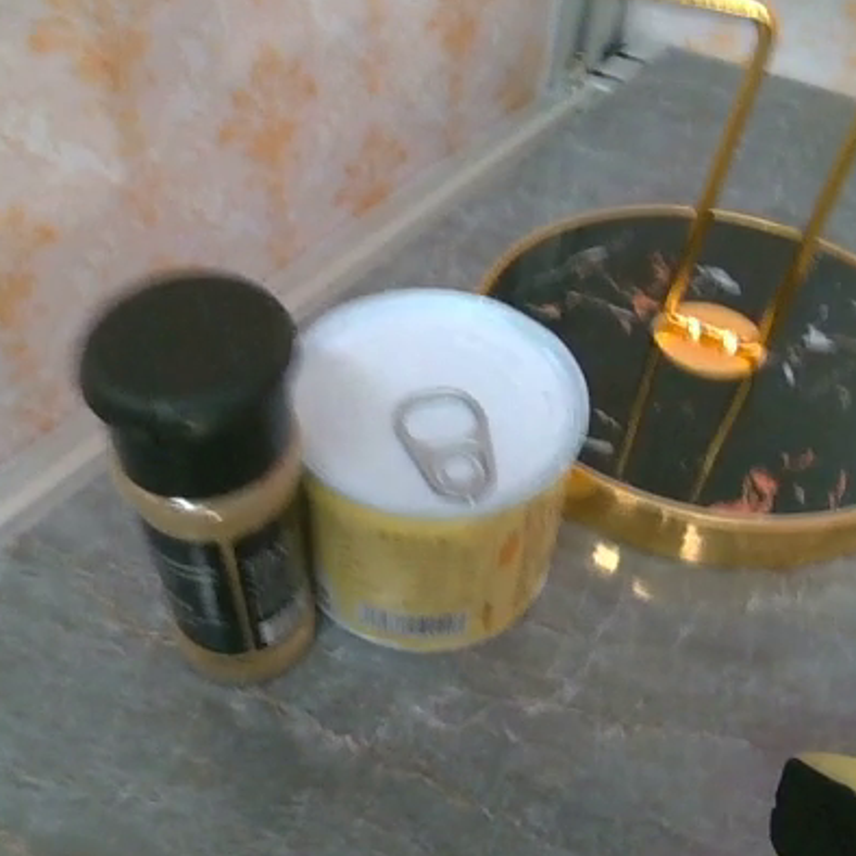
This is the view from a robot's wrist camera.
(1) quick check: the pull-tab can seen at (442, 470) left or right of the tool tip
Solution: right
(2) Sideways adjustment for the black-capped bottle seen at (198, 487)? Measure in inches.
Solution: left by 1.1 inches
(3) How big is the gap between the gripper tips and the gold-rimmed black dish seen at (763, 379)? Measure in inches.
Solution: 8.9 inches
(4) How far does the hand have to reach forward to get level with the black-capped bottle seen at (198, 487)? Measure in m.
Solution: 0.076 metres
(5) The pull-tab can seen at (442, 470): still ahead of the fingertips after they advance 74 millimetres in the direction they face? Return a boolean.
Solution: true
